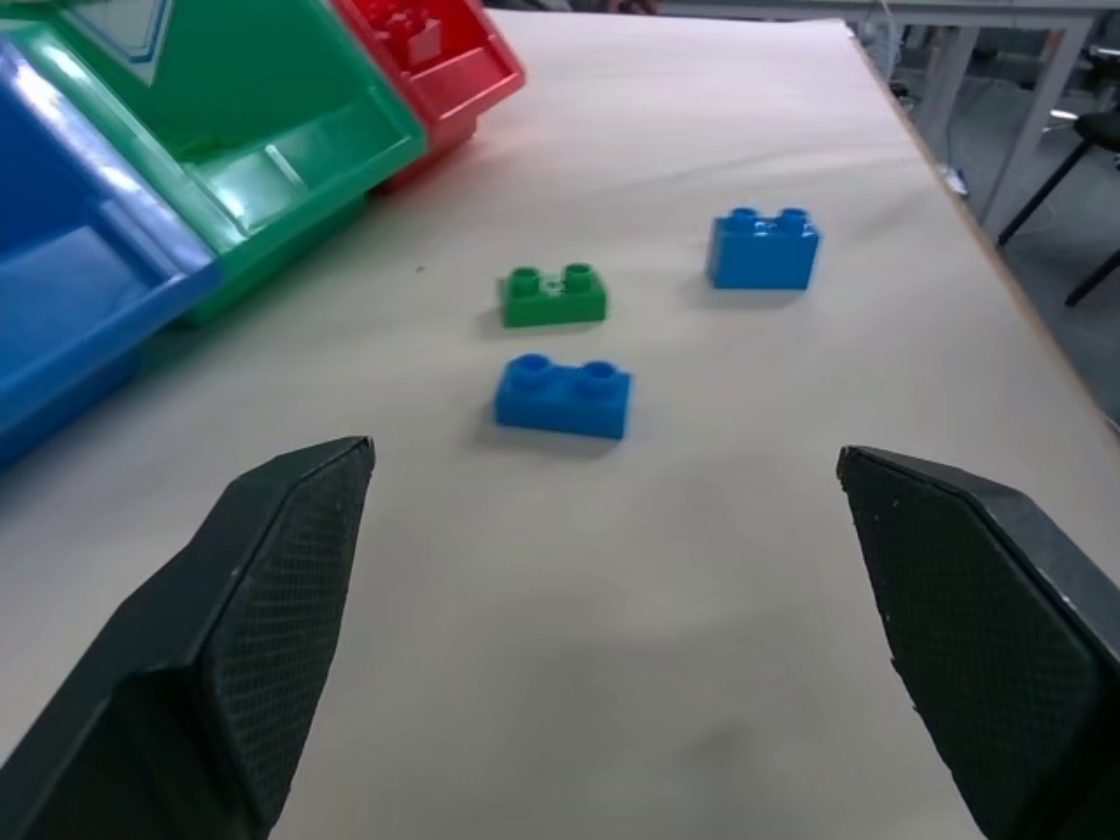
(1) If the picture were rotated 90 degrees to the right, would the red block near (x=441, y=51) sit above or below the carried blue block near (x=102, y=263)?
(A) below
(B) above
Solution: A
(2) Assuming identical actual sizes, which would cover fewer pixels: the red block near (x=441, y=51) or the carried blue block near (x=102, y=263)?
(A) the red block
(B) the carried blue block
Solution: A
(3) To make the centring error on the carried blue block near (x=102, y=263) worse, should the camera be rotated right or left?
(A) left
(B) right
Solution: B
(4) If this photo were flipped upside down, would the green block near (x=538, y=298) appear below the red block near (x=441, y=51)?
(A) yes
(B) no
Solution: B
